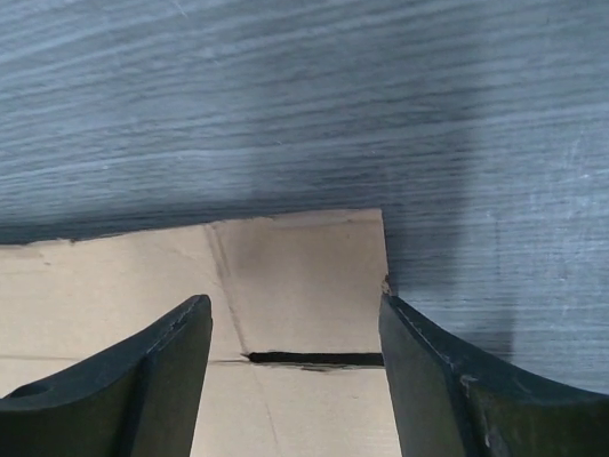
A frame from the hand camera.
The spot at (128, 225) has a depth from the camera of 7.1 inches.
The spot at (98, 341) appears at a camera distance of 8.0 inches.
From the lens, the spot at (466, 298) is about 6.0 inches away.
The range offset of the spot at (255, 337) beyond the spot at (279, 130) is 1.3 inches.
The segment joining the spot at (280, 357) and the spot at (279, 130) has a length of 3.6 inches.
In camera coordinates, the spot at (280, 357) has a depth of 7.1 inches.
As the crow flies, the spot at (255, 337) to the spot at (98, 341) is 3.1 inches.
